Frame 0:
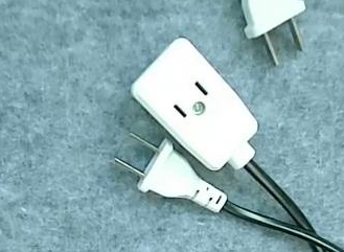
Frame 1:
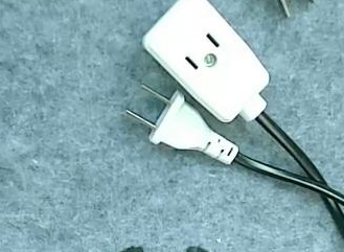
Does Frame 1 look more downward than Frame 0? yes
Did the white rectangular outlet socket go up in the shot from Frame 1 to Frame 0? no
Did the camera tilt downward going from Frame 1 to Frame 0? no
